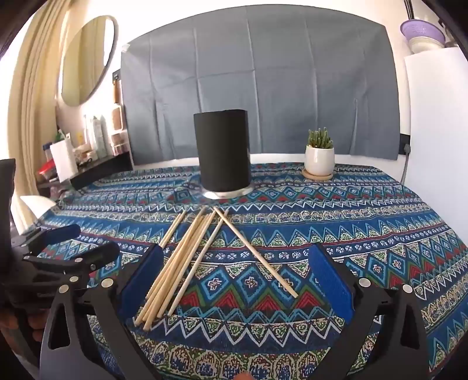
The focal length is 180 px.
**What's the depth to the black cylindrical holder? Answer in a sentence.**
The z-distance from the camera to the black cylindrical holder is 11.9 in.

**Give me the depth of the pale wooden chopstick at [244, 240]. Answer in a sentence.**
The camera sees the pale wooden chopstick at [244, 240] at a depth of 8.5 in.

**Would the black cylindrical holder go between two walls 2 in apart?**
No.

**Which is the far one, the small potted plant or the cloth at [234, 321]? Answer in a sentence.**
Comparing how far the small potted plant and the cloth at [234, 321] are from the camera, the farther is the small potted plant.

